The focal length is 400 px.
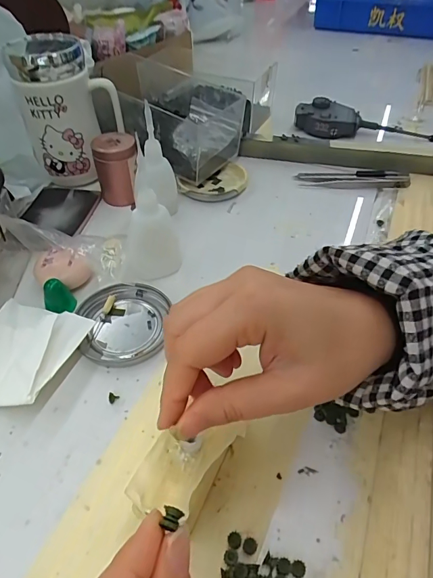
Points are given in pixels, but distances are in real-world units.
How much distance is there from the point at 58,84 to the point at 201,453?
1.189 ft

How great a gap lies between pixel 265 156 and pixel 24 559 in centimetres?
46.5

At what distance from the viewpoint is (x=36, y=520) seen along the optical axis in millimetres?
230

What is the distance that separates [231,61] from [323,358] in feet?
3.041

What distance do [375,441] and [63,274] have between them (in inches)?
10.67

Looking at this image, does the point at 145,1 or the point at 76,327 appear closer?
the point at 76,327

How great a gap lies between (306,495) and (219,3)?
0.915 meters

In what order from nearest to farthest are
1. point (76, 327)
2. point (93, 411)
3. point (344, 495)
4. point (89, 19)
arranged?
point (344, 495)
point (93, 411)
point (76, 327)
point (89, 19)

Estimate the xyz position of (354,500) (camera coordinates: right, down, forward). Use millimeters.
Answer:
(81, 125, 237)

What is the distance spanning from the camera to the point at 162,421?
198mm

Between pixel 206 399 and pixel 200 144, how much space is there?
0.346 m

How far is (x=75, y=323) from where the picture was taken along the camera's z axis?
310 mm

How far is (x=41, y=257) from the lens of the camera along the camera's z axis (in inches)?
13.66

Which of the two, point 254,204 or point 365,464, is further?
point 254,204

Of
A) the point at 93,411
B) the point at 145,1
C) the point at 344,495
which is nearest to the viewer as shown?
the point at 344,495

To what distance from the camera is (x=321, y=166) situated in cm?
49.5

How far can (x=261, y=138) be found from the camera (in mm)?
496

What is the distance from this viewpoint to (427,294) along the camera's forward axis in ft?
0.618

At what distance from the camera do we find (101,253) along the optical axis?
352mm

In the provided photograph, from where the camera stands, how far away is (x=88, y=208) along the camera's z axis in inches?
17.07

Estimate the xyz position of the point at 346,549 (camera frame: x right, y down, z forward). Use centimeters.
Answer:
(7.1, 14.2, 21.9)

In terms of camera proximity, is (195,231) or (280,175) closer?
(195,231)

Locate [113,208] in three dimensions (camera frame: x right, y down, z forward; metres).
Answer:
(-0.114, -0.089, 0.442)
